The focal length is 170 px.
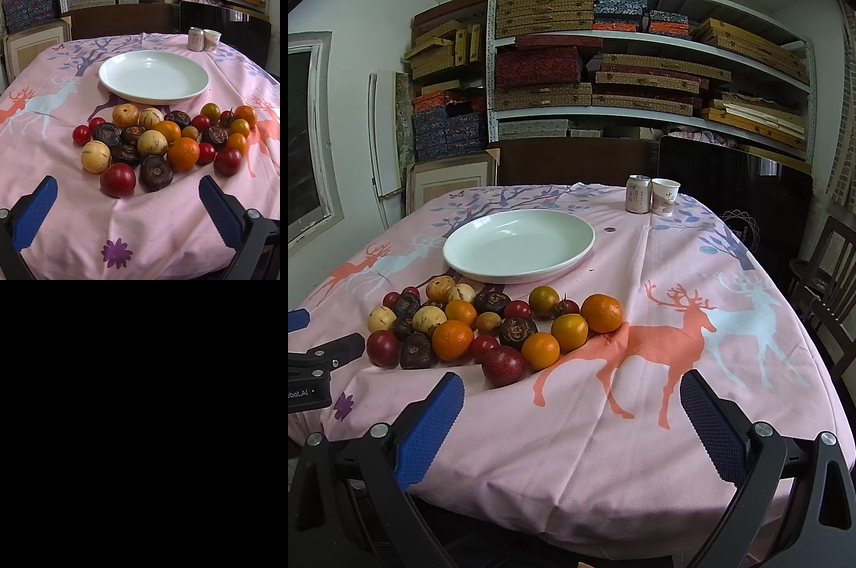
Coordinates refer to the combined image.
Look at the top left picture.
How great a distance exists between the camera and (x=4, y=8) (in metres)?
0.827

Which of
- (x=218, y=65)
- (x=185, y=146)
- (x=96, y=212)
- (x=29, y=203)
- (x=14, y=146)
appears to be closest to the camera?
(x=29, y=203)

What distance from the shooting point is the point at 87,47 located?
0.598m

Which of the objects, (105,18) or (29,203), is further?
(105,18)

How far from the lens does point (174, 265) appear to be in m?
0.135

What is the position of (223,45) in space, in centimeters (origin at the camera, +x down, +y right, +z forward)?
(-43.2, 39.9, 65.1)

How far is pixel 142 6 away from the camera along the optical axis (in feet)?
3.397

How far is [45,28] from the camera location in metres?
1.000

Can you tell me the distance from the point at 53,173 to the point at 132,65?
34.8 centimetres

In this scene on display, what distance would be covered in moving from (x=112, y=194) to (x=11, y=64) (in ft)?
5.130

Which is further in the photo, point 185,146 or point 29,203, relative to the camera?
point 185,146

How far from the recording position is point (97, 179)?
0.214 metres

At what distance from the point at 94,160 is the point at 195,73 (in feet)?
1.099

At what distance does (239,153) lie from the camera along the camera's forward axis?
20.6 centimetres

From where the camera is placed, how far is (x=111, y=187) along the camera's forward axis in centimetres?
18.4

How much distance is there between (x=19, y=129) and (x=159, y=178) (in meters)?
0.266

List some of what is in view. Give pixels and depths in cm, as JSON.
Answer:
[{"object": "fruits", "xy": [158, 141], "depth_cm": 21.7}, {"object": "bench", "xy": [74, 225], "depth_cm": 16.5}, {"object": "empty white plate", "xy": [154, 76], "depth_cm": 40.2}]

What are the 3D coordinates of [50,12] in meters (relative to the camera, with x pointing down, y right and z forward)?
(-1.063, -0.737, 1.007)
